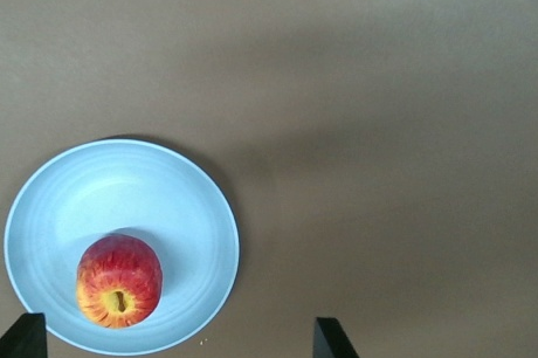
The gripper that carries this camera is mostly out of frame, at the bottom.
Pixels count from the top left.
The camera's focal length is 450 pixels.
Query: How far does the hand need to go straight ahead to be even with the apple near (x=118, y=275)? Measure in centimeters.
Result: About 18.2 cm, forward only.
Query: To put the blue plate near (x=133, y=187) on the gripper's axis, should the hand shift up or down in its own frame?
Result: Move the gripper up.
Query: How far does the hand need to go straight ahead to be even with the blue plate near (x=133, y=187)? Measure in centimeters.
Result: About 23.1 cm, forward only.
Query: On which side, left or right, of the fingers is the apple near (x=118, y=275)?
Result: I'd say left.
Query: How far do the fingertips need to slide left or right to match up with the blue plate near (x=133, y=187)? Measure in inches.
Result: Should be 2.2 in left.
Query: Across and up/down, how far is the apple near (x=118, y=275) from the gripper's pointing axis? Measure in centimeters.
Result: It's 6.0 cm left and 3.3 cm down.
